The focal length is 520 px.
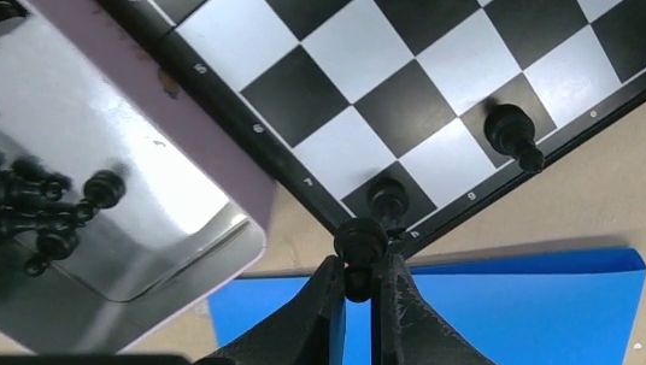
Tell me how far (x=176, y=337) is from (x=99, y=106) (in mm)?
132

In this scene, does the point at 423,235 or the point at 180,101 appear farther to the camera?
the point at 423,235

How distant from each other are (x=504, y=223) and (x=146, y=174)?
17.1 centimetres

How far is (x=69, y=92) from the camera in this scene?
0.23 meters

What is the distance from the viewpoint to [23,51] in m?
0.22

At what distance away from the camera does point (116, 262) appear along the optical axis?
26.6 cm

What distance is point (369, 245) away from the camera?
0.454 feet

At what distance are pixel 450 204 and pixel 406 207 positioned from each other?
0.067 feet

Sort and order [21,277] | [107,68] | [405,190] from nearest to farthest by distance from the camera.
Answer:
[107,68] < [405,190] < [21,277]

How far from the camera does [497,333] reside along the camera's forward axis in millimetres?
271

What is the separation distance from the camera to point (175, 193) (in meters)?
0.25

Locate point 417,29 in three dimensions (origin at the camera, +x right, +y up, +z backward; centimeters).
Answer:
(3.6, 5.8, -19.4)

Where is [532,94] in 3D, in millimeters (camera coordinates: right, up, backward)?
(87, 37, -205)

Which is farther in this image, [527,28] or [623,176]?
[623,176]

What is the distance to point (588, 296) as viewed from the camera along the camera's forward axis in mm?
253

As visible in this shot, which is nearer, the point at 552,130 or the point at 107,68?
the point at 107,68

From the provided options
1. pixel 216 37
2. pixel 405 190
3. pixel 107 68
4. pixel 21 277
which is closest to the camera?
pixel 107 68

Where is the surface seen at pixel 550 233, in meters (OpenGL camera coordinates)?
(0.118, -0.026, -0.256)

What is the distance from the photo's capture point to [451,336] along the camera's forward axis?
0.08m

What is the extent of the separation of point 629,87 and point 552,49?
4.0 centimetres

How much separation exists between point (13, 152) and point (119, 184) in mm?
44

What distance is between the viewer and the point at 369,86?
0.674 feet

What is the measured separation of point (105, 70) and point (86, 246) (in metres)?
0.12
